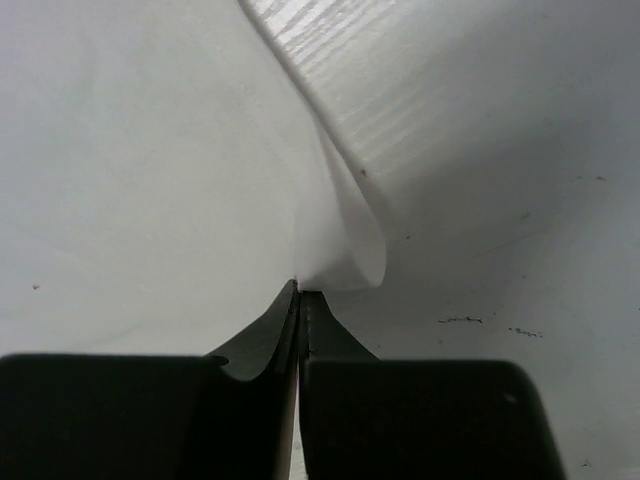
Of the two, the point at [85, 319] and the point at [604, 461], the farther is the point at [85, 319].
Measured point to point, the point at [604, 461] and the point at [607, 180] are 0.126 meters apart.
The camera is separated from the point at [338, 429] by 0.030 meters.
